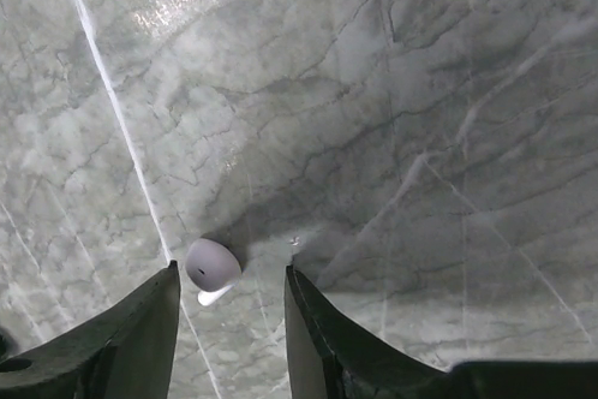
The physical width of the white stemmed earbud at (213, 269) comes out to 1.8 centimetres.
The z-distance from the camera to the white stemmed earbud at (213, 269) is 15.1 centimetres.
